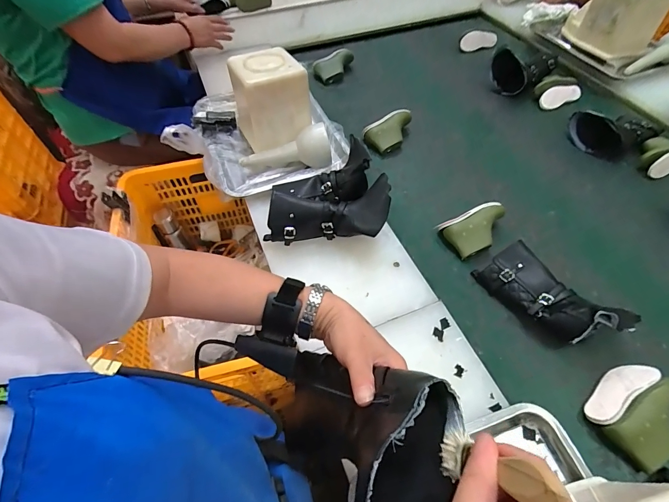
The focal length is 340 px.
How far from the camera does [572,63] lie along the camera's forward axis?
3.453 ft

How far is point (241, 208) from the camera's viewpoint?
3.628ft

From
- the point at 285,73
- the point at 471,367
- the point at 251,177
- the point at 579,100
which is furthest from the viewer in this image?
the point at 579,100

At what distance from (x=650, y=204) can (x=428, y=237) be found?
20.61 inches

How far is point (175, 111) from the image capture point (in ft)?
3.103

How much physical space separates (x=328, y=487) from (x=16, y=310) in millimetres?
333

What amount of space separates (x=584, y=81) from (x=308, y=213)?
3.339 ft

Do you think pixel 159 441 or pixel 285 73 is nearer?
pixel 159 441

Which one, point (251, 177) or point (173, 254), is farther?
point (251, 177)

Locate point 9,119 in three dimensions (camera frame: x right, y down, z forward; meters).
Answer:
(-1.056, -0.426, 1.111)

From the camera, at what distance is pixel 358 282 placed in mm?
604

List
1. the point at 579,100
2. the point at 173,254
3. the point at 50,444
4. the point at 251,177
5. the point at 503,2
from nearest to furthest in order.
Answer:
1. the point at 50,444
2. the point at 173,254
3. the point at 251,177
4. the point at 579,100
5. the point at 503,2

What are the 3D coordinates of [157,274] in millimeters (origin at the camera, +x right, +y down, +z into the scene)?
(-171, 23, 331)

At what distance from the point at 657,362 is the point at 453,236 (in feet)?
1.233

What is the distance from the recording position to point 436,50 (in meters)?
1.170

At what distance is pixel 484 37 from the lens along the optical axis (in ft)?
3.812

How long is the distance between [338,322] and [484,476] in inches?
6.92

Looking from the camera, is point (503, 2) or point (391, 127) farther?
point (503, 2)

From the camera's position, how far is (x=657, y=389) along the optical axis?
492mm

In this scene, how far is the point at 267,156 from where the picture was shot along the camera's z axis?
72.8 centimetres

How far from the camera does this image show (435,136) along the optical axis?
0.901 meters

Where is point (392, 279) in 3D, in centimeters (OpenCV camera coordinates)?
(10.4, 5.0, 60.7)

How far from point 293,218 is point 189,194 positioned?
550mm
